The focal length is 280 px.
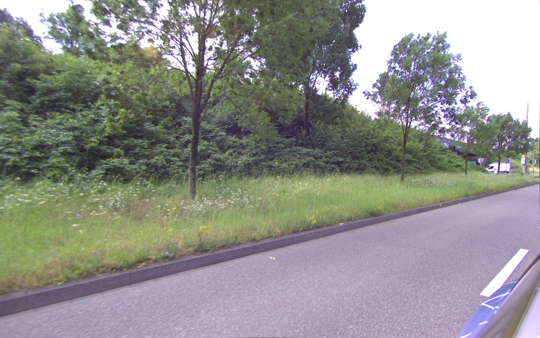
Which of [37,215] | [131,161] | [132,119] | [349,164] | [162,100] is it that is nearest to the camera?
[37,215]

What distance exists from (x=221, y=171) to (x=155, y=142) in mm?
3046

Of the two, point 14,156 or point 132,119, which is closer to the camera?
point 14,156

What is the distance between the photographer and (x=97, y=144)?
10973 millimetres

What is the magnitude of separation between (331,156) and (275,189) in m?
9.71

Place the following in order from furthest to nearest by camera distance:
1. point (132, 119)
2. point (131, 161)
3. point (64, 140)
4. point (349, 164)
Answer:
1. point (349, 164)
2. point (132, 119)
3. point (131, 161)
4. point (64, 140)

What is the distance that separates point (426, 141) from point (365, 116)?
21.0 feet

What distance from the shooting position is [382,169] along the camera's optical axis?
20515mm

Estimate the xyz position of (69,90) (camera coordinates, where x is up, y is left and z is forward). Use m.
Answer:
(2.81, 7.63, 10.83)

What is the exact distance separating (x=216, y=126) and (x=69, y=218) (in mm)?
10324

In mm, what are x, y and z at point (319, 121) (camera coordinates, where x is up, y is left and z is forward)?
(2937, -3682, 19432)

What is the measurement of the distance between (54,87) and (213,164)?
7.14 meters

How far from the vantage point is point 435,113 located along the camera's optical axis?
15764mm

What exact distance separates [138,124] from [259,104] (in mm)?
5081

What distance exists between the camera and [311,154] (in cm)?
1772

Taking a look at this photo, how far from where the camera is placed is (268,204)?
821 cm

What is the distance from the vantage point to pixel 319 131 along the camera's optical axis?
19.3m

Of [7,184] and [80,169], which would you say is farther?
[80,169]

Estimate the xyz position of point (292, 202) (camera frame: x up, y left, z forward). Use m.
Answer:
(-1.09, -0.81, 8.63)

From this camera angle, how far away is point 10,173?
24.8 ft

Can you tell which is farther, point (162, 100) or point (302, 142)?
point (302, 142)

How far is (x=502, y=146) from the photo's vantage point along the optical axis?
3737 centimetres

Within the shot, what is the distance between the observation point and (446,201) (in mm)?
11336
